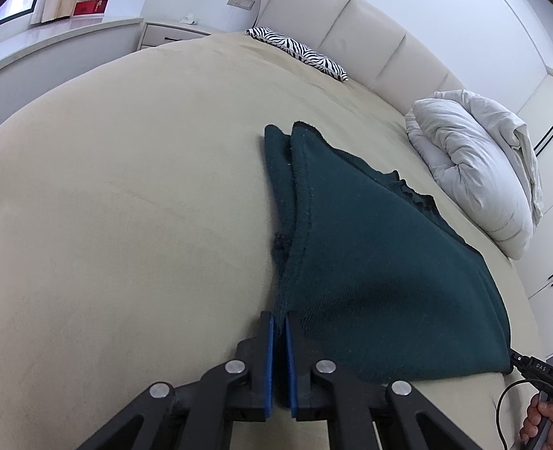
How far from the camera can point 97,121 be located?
157mm

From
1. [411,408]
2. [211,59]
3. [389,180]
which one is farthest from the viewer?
[211,59]

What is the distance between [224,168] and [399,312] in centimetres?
17.2

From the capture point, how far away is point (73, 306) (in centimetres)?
7.8

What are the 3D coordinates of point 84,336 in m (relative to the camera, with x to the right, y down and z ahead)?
(-0.082, 0.044, 0.073)

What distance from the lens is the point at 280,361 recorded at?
4.07 inches

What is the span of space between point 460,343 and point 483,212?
59.2cm

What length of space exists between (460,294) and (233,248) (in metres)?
0.27

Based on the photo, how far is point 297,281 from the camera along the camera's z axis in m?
0.14

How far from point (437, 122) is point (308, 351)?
0.91 metres

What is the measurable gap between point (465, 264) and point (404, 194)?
0.15m

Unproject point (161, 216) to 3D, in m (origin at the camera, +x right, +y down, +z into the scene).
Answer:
(-0.065, -0.006, 0.131)

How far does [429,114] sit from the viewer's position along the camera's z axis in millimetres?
706

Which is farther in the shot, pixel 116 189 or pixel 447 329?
pixel 447 329

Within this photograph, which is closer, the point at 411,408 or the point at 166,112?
the point at 411,408

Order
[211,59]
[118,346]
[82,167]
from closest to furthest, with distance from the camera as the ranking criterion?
[118,346] < [82,167] < [211,59]

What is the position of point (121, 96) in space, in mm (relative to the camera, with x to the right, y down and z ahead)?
(-160, -140, 196)

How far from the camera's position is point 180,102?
0.750 ft

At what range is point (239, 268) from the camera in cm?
13.3

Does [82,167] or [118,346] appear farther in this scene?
[82,167]

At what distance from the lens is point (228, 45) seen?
59.3 centimetres

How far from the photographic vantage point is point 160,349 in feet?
0.29

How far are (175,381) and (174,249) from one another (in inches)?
2.63
